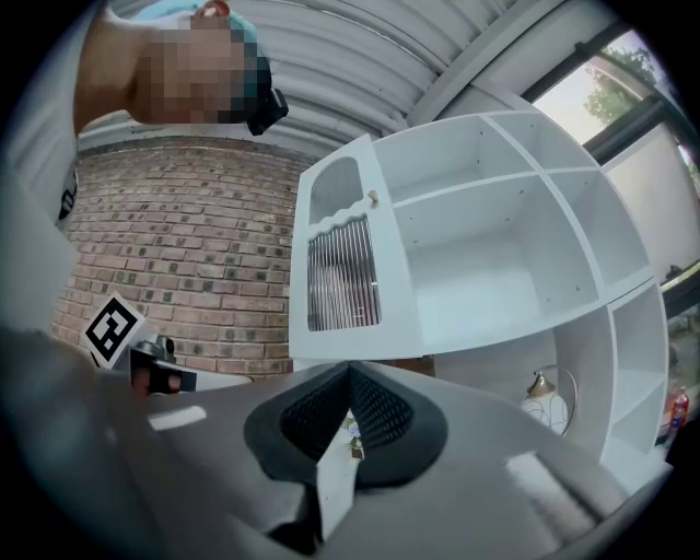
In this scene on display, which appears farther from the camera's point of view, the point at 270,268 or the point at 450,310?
the point at 270,268

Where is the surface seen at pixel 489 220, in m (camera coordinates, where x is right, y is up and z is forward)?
(0.418, 0.174, 0.393)

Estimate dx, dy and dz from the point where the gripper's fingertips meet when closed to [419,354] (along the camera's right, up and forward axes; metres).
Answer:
(0.116, -0.067, 0.128)

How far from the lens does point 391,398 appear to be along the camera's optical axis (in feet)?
0.220

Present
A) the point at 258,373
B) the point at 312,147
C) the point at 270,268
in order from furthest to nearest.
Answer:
the point at 312,147 → the point at 270,268 → the point at 258,373

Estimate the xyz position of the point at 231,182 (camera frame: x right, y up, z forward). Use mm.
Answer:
(-634, 516, 699)

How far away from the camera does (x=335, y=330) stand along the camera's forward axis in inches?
12.83

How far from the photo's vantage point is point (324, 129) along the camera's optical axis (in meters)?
0.862

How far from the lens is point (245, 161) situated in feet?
2.569

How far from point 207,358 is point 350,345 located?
54.6 centimetres

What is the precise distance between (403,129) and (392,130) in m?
0.079

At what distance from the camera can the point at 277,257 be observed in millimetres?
690

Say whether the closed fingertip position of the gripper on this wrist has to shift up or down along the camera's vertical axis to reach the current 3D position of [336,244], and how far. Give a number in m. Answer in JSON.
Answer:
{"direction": "up", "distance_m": 0.136}

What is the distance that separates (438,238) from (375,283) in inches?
13.03

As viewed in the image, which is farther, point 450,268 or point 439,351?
point 450,268

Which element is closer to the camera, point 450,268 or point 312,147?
point 450,268

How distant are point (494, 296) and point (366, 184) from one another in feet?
1.622

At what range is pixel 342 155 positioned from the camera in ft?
1.617

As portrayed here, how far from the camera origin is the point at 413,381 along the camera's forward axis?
0.252 ft

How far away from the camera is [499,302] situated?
39.5cm

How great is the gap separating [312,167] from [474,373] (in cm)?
108.5

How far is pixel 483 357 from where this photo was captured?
1.834 feet

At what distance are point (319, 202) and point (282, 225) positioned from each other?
1.179 feet

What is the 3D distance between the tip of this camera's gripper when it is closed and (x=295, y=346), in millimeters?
303

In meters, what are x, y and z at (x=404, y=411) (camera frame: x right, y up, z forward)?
(0.023, -0.057, 0.057)

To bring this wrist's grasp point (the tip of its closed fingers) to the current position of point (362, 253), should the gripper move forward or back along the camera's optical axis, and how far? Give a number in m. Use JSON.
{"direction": "forward", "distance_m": 0.243}

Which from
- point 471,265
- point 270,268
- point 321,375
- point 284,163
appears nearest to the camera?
point 321,375
